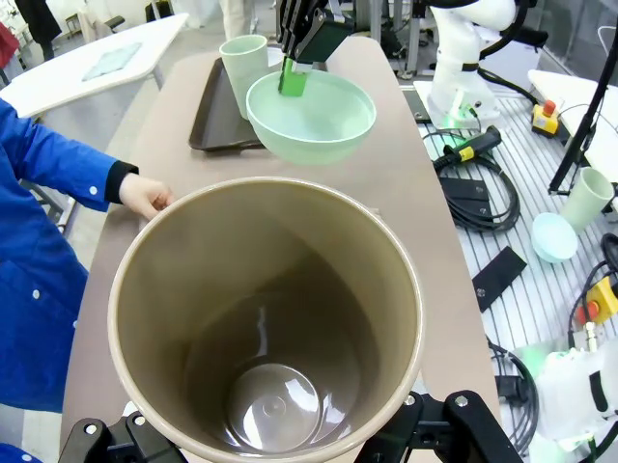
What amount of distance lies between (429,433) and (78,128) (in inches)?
124.76

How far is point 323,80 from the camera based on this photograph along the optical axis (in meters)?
0.32

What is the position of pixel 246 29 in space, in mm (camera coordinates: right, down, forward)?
(-422, -1621, 2344)

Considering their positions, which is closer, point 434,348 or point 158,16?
point 434,348

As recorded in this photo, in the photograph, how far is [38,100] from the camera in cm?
99.6

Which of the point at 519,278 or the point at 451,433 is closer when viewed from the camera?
the point at 451,433

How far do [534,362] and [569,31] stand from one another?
3838mm

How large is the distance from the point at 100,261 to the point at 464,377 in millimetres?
576

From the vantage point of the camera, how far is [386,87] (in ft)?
2.39

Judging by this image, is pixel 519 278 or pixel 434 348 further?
pixel 519 278

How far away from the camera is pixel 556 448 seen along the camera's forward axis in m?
0.39

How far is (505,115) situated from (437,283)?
73.4 cm

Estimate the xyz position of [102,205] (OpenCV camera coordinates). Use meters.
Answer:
(-0.337, -0.057, 0.526)

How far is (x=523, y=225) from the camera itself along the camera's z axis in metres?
0.66

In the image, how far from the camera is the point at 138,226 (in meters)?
0.56

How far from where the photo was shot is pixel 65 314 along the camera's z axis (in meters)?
0.50

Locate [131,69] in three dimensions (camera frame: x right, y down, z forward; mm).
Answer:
(-563, -563, 972)

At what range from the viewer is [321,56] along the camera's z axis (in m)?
0.27

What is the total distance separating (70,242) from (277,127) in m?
1.97

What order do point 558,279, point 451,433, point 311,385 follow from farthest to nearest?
point 558,279 > point 311,385 > point 451,433

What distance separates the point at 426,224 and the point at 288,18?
0.36m

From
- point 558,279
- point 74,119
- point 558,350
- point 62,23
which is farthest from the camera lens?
point 62,23

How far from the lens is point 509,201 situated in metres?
0.70
